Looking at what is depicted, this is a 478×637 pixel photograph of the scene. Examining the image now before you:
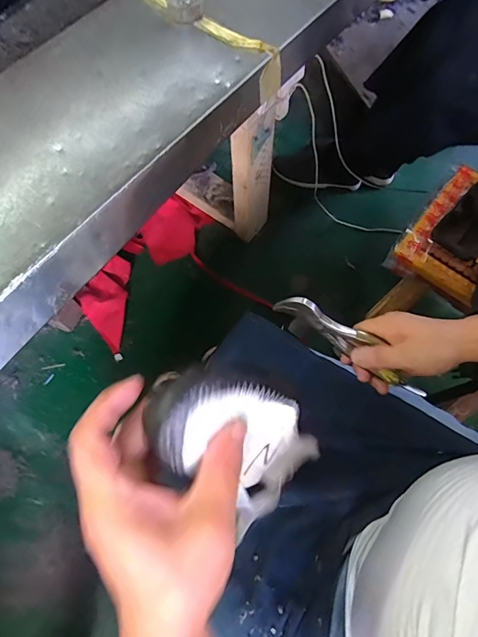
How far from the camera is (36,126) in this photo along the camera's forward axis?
0.45m

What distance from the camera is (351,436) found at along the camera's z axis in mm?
447

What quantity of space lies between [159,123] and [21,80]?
161mm

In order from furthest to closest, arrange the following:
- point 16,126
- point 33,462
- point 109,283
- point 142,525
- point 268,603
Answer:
point 109,283 > point 33,462 > point 16,126 > point 268,603 > point 142,525

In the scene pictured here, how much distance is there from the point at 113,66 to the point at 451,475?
1.897ft

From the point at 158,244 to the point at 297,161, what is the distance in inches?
20.85

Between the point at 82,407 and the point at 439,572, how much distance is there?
2.921 feet

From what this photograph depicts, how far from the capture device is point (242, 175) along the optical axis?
904mm

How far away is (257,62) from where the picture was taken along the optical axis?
47.0 cm

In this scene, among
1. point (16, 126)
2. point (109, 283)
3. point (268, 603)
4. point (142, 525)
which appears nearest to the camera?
point (142, 525)

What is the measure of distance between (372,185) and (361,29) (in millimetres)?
588

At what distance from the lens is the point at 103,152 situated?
0.45 metres

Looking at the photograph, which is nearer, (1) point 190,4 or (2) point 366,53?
(1) point 190,4

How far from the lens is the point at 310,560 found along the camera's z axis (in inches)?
17.06

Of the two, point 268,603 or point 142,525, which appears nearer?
point 142,525

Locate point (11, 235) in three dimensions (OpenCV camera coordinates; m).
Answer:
(-0.221, -0.081, 0.408)

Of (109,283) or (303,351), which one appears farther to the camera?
(109,283)

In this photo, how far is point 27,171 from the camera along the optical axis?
437mm

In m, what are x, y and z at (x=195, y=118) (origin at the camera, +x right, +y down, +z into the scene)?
(-0.047, -0.224, 0.456)

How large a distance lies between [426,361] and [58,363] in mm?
910

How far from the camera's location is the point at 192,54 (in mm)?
493

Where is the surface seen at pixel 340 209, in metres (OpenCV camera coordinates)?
(0.294, -0.312, 1.137)

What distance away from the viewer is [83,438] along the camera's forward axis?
0.728ft
